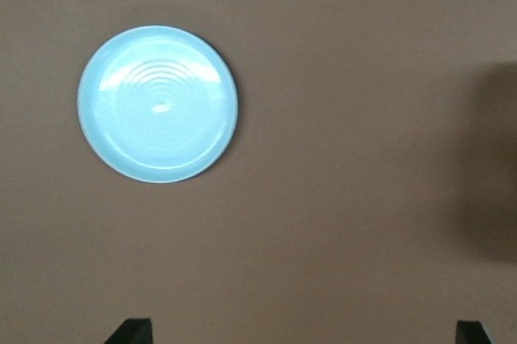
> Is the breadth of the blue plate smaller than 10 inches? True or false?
True
